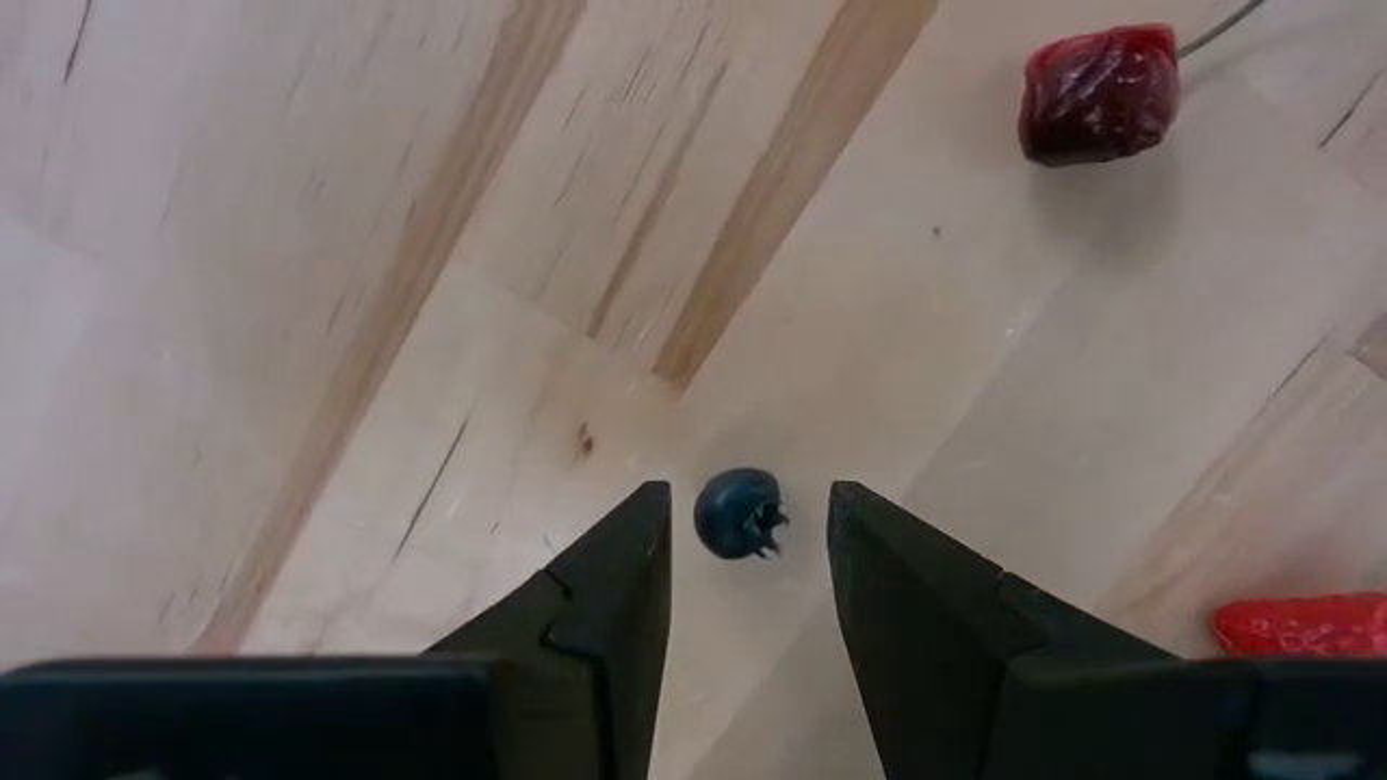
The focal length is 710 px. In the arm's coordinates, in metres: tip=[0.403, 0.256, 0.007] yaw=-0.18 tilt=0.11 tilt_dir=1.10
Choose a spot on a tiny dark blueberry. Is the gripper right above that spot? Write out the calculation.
Tiny dark blueberry: at (737, 516)
Spot straight below the gripper: (759, 504)
Gap right in the picture ≈ -0.004 m
Gap up in the picture ≈ -0.003 m
Picture right, in the arm's axes = (cos(yaw), sin(yaw)) = (cos(-0.18), sin(-0.18)) = (0.984, -0.179)
Picture up, in the arm's axes = (-sin(yaw), cos(yaw)) = (0.179, 0.984)
Move = gap right × picture right + gap up × picture up = -0.004 × (0.984, -0.179) + (-0.003) × (0.179, 0.984) = (-0.004, -0.002) m
Goal = tip + move = (0.403, 0.256) + (-0.004, -0.002) = (0.399, 0.254) m
Length of the move = √((-0.004)² + (-0.002)²) = 0.004 m
Lined up (within 0.02 m)? 0.004 < 0.02, so yes
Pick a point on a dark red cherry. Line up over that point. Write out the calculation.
Dark red cherry: at (1102, 92)
Spot straight below the gripper: (759, 504)
Gap right in the picture ≈ 0.045 m
Gap up in the picture ≈ 0.061 m
Picture right, in the arm's axes = (cos(yaw), sin(yaw)) = (cos(-0.18), sin(-0.18)) = (0.984, -0.179)
Picture up, in the arm's axes = (-sin(yaw), cos(yaw)) = (0.179, 0.984)
Move = gap right × picture right + gap up × picture up = 0.045 × (0.984, -0.179) + 0.061 × (0.179, 0.984) = (0.055, 0.052) m
Goal = tip + move = (0.403, 0.256) + (0.055, 0.052) = (0.458, 0.308) m
Length of the move = √(0.055² + 0.052²) = 0.076 m
Lined up to begin with (within 0.02 m)? 0.076 ≥ 0.02, so no
